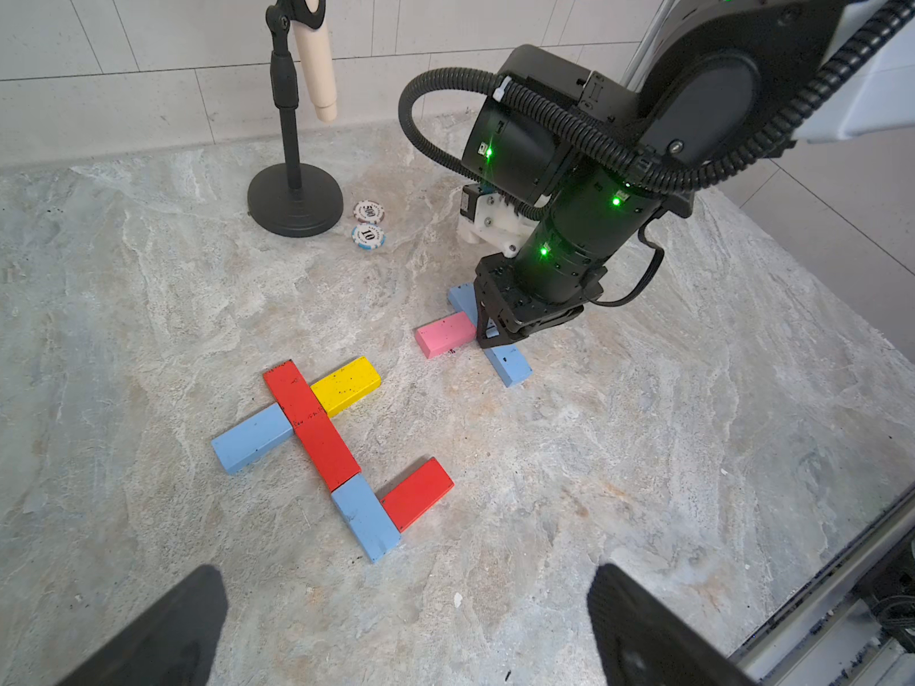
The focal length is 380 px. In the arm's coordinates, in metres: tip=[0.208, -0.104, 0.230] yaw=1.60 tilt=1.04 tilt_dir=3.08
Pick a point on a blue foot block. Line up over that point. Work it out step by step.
Blue foot block: at (357, 503)
Spot straight below the gripper: (362, 604)
Error right in the picture ≈ -0.008 m
Error up in the picture ≈ 0.064 m
Picture right, in the arm's axes = (cos(yaw), sin(yaw)) = (cos(1.60), sin(1.60)) = (-0.029, 1.000)
Picture up, in the arm's axes = (-sin(yaw), cos(yaw)) = (-1.000, -0.029)
Move = error right · picture right + error up · picture up = -0.008 · (-0.029, 1.000) + 0.064 · (-1.000, -0.029) = (-0.064, -0.010) m
Goal = tip + move = (0.208, -0.104) + (-0.064, -0.010) = (0.144, -0.114) m
Length of the move = √((-0.064)² + (-0.010)²) = 0.065 m
Already lined up (within 0.02 m)? 0.065 ≥ 0.02, so no
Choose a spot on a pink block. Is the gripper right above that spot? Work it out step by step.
Pink block: at (452, 332)
Spot straight below the gripper: (362, 604)
Error right in the picture ≈ 0.081 m
Error up in the picture ≈ 0.229 m
Picture right, in the arm's axes = (cos(yaw), sin(yaw)) = (cos(1.60), sin(1.60)) = (-0.029, 1.000)
Picture up, in the arm's axes = (-sin(yaw), cos(yaw)) = (-1.000, -0.029)
Move = error right · picture right + error up · picture up = 0.081 · (-0.029, 1.000) + 0.229 · (-1.000, -0.029) = (-0.231, 0.074) m
Goal = tip + move = (0.208, -0.104) + (-0.231, 0.074) = (-0.023, -0.030) m
Length of the move = √((-0.231)² + 0.074²) = 0.243 m
Lined up (within 0.02 m)? 0.243 ≥ 0.02, so no
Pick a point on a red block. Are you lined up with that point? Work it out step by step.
Red block: at (426, 484)
Spot straight below the gripper: (362, 604)
Error right in the picture ≈ 0.048 m
Error up in the picture ≈ 0.081 m
Picture right, in the arm's axes = (cos(yaw), sin(yaw)) = (cos(1.60), sin(1.60)) = (-0.029, 1.000)
Picture up, in the arm's axes = (-sin(yaw), cos(yaw)) = (-1.000, -0.029)
Move = error right · picture right + error up · picture up = 0.048 · (-0.029, 1.000) + 0.081 · (-1.000, -0.029) = (-0.082, 0.046) m
Goal = tip + move = (0.208, -0.104) + (-0.082, 0.046) = (0.126, -0.058) m
Length of the move = √((-0.082)² + 0.046²) = 0.094 m
Lined up (within 0.02 m)? 0.094 ≥ 0.02, so no
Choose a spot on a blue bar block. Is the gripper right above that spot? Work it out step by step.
Blue bar block: at (266, 430)
Spot straight below the gripper: (362, 604)
Error right in the picture ≈ -0.089 m
Error up in the picture ≈ 0.118 m
Picture right, in the arm's axes = (cos(yaw), sin(yaw)) = (cos(1.60), sin(1.60)) = (-0.029, 1.000)
Picture up, in the arm's axes = (-sin(yaw), cos(yaw)) = (-1.000, -0.029)
Move = error right · picture right + error up · picture up = -0.089 · (-0.029, 1.000) + 0.118 · (-1.000, -0.029) = (-0.115, -0.092) m
Goal = tip + move = (0.208, -0.104) + (-0.115, -0.092) = (0.093, -0.196) m
Length of the move = √((-0.115)² + (-0.092)²) = 0.147 m
Lined up (within 0.02 m)? 0.147 ≥ 0.02, so no
